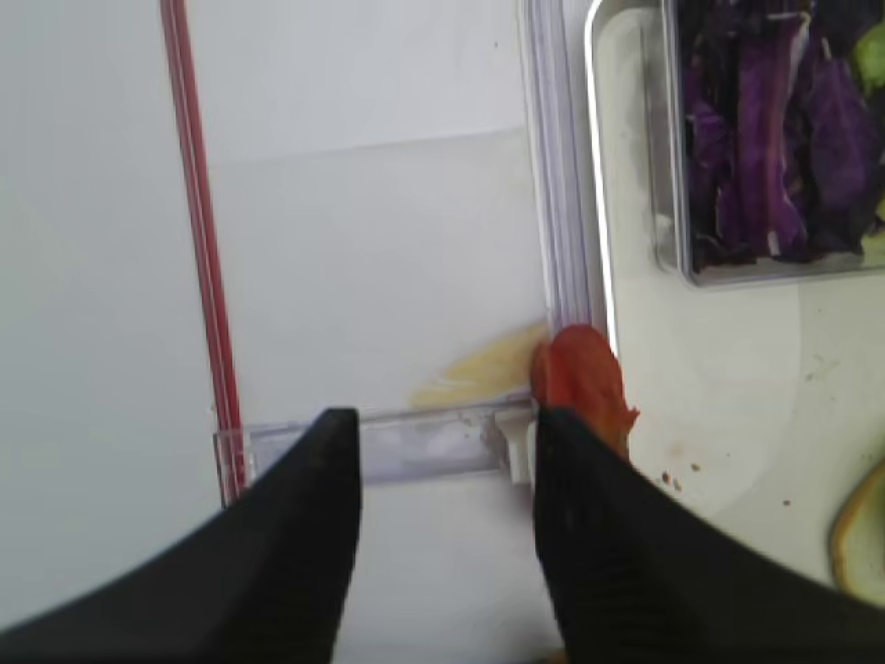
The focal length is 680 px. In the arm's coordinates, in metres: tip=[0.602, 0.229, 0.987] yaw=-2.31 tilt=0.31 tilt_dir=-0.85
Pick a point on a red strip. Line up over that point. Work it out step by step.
Red strip: at (216, 352)
Where the gripper would land: (426, 328)
Gap right in the image ≈ -0.101 m
Gap up in the image ≈ -0.011 m
Image right, in the arm's axes = (cos(yaw), sin(yaw)) = (cos(-2.31), sin(-2.31)) = (-0.674, -0.739)
Image up, in the arm's axes = (-sin(yaw), cos(yaw)) = (0.739, -0.674)
Move = gap right · image right + gap up · image up = -0.101 · (-0.674, -0.739) + (-0.011) · (0.739, -0.674) = (0.060, 0.082) m
Target = tip + move = (0.602, 0.229) + (0.060, 0.082) = (0.662, 0.311) m
Distance to move = √(0.060² + 0.082²) = 0.102 m
Lined up to begin with (within 0.02 m)? 0.102 ≥ 0.02, so no
